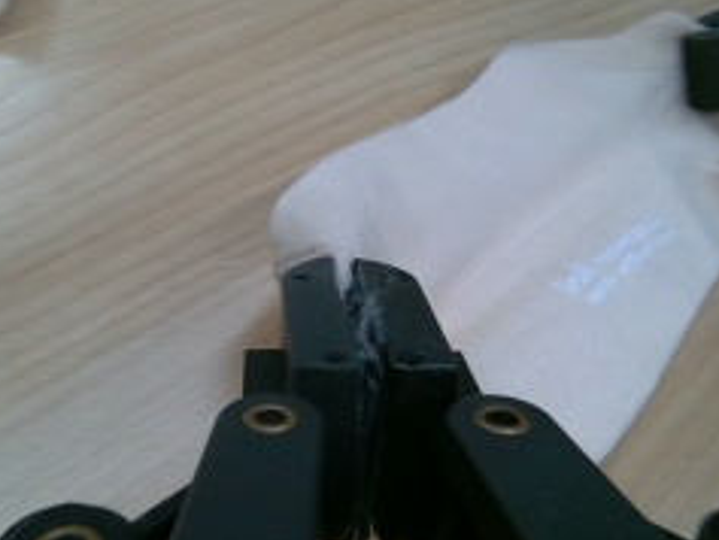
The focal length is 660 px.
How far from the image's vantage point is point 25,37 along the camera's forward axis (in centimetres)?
17.0

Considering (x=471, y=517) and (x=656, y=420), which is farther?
(x=656, y=420)

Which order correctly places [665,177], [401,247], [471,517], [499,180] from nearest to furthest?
1. [471,517]
2. [401,247]
3. [499,180]
4. [665,177]

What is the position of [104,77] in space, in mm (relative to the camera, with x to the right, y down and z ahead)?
(-68, -51, 170)

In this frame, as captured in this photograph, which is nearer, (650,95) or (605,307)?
(605,307)

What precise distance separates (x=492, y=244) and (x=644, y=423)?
5.3 cm

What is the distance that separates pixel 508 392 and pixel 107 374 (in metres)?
0.080

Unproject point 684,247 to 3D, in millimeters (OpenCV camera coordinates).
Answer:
(87, -6, 190)

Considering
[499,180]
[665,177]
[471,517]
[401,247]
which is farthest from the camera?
[665,177]

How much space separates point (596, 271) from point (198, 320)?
0.100 meters

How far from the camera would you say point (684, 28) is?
21.0cm

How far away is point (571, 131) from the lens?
20.0 cm

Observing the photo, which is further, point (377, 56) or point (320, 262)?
point (377, 56)

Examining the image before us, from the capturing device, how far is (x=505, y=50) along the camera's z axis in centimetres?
21.2

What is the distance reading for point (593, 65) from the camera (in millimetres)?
209

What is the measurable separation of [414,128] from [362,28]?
53 millimetres

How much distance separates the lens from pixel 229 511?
5.9 centimetres

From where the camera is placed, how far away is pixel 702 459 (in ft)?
0.505

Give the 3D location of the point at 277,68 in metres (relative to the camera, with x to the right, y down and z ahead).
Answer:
(-0.024, -0.058, 0.192)

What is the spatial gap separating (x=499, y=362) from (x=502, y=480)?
77 mm

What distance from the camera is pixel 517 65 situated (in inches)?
8.15

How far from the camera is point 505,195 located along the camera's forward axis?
0.178m

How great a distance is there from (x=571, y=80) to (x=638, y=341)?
0.275 feet
